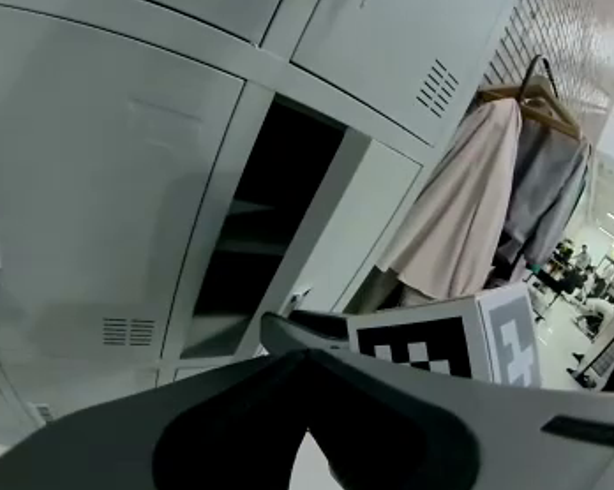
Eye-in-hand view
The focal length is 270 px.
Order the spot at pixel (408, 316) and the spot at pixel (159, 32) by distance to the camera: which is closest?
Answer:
spot at pixel (408, 316)
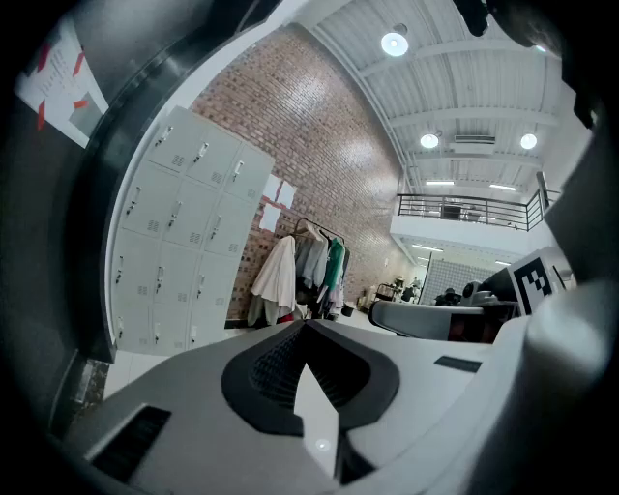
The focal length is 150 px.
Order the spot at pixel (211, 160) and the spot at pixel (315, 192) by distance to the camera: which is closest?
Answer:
spot at pixel (211, 160)
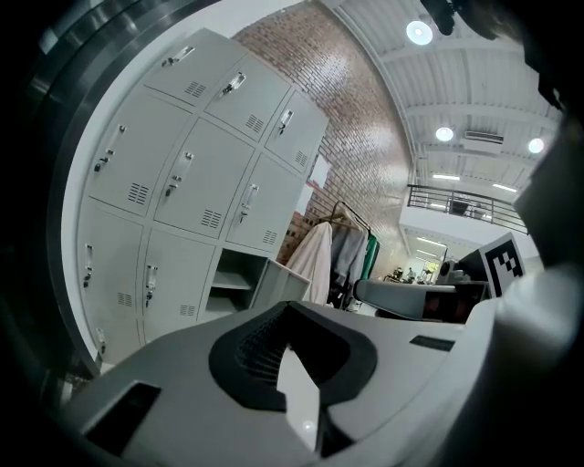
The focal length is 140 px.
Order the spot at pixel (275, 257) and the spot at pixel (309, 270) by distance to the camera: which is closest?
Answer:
spot at pixel (275, 257)
